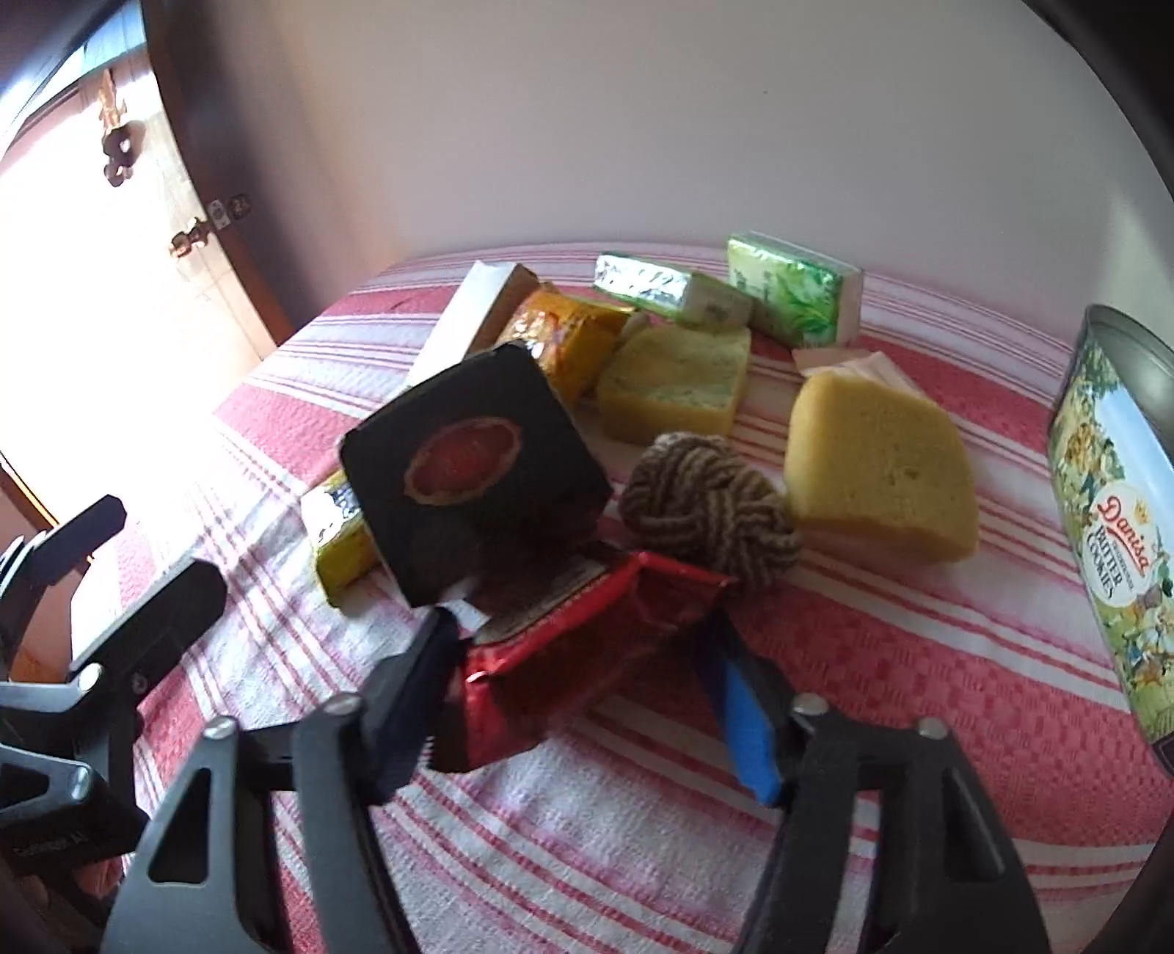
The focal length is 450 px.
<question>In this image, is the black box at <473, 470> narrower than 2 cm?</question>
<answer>no</answer>
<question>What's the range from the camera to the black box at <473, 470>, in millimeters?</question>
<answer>95 mm</answer>
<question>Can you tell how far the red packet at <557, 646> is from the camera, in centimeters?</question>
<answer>8.9 cm</answer>
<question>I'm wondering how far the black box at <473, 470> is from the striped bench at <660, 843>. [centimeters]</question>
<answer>10.1 cm</answer>
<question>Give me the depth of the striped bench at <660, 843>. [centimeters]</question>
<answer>8.5 cm</answer>
